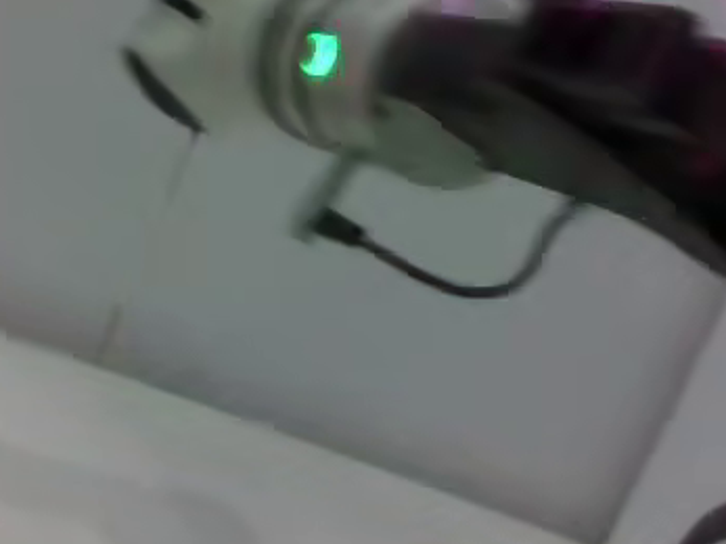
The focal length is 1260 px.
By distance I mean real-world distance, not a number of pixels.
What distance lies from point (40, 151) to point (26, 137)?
1.1 centimetres

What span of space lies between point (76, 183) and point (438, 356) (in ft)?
0.811

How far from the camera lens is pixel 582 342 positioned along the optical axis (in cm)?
81.0

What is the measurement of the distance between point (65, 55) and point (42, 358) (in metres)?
0.164

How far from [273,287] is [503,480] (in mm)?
205

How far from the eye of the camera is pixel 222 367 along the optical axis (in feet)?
2.466

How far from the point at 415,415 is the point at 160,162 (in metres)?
0.229

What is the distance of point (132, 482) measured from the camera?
0.596 m

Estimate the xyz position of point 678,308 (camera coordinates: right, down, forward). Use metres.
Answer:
(0.199, 0.022, 0.820)

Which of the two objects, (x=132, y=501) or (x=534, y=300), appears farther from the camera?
(x=534, y=300)

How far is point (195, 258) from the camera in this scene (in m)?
0.726

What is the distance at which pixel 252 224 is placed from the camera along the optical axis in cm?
72.8

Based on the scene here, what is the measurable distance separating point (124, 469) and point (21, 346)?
4.52 inches

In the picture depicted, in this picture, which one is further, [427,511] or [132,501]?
[427,511]

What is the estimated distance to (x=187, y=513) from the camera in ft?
1.952

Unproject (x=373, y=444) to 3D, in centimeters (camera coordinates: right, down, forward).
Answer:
(0.6, 10.6, 79.4)

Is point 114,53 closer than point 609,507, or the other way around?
point 114,53

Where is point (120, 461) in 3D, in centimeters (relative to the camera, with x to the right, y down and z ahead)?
(-11.7, 9.1, 61.1)

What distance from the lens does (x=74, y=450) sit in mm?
597

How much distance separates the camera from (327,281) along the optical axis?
0.753 meters

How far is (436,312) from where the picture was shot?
0.778m
